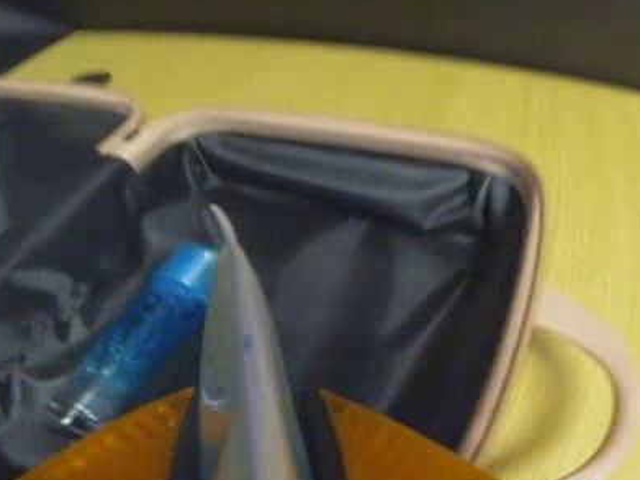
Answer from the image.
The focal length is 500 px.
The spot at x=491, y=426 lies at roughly 6.1 in from the camera.
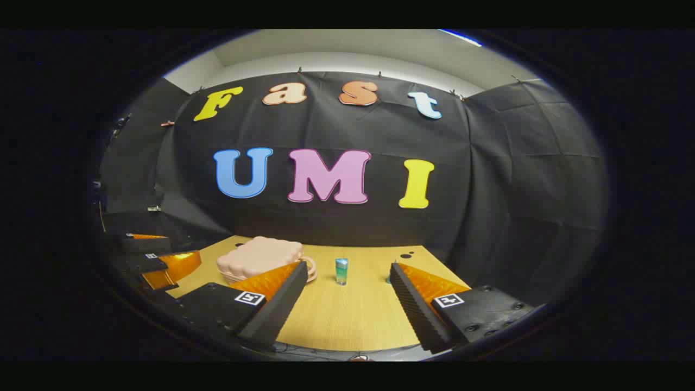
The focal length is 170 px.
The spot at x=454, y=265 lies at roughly 32.7 in from the camera.
